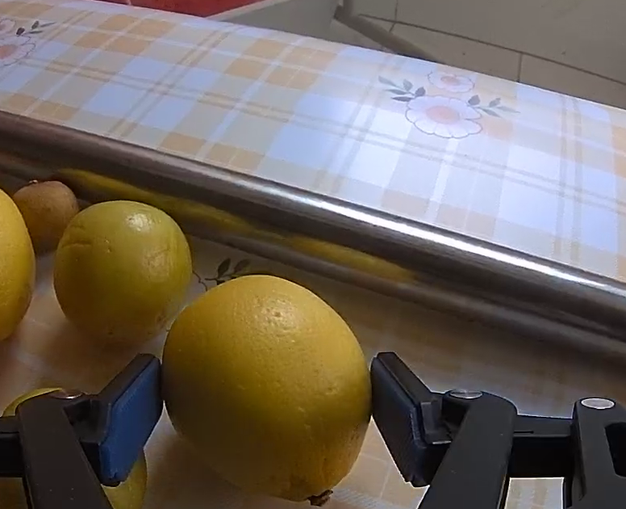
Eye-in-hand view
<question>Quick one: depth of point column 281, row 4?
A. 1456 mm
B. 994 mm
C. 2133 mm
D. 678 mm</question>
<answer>B</answer>
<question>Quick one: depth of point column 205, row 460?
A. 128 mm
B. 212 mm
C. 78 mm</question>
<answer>A</answer>
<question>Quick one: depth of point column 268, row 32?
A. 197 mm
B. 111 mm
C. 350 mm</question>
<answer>C</answer>
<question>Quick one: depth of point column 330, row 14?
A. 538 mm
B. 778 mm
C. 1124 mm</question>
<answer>C</answer>
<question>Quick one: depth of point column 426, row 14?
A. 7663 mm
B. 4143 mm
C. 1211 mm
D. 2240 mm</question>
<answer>C</answer>
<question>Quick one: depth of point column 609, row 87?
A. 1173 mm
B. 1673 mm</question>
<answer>A</answer>
